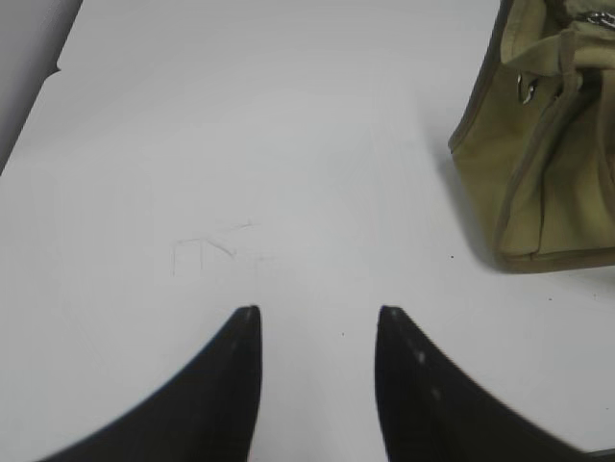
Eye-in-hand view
Depth of the spot at [370, 213] from the viewer (inches)? Round it. Tell me briefly. 18 inches from the camera.
Depth of the spot at [555, 25] from the viewer (inches)? Round it. Tell me briefly. 12 inches from the camera.
Depth of the spot at [273, 407] from the viewer (inches)? Round it. Tell me briefly. 13 inches from the camera.
Depth of the spot at [174, 152] from the viewer (inches)? Round it. Tell me briefly. 20 inches from the camera.
Depth of the spot at [291, 428] from the viewer (inches)? Round it. Tell me briefly. 13 inches from the camera.
